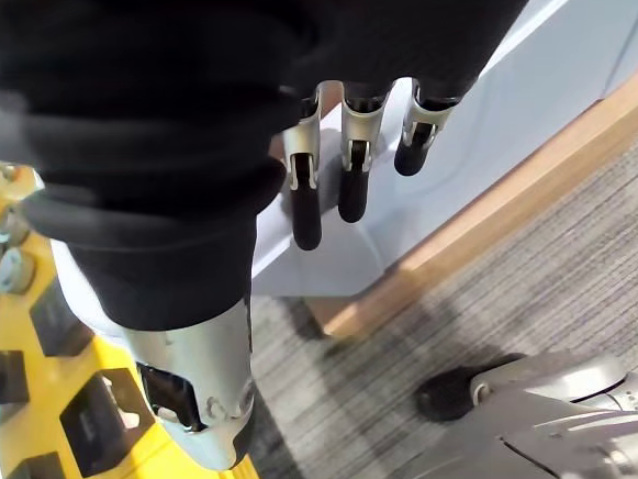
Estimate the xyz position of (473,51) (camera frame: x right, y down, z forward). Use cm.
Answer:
(2.9, -3.5, 6.6)

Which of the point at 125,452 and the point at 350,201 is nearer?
the point at 350,201

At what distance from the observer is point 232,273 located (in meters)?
0.066

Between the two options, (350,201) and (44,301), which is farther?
(44,301)

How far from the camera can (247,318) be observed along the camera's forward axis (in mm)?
78

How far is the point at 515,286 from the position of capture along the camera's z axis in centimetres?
53.8

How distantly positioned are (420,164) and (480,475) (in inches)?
6.31

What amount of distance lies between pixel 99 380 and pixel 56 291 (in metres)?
0.180

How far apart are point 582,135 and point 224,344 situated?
484 millimetres

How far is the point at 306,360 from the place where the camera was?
634 mm

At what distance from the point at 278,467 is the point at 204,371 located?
25.89 inches

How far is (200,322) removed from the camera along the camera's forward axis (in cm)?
6.7

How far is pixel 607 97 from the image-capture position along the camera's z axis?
1.271 feet

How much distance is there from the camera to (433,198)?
12.60 inches

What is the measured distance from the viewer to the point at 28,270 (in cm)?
65.4

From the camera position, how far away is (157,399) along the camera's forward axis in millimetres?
75

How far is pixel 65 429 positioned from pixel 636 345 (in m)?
0.817

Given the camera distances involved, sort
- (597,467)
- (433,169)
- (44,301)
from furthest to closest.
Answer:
(44,301), (433,169), (597,467)

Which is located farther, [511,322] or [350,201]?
[511,322]

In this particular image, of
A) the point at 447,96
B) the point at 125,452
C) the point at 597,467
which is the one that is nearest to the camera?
the point at 447,96

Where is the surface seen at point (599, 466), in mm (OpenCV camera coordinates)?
(120, 97, 138)

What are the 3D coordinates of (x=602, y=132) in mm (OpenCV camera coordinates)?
(327, -123, 397)

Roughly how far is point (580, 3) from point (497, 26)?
16.1 centimetres
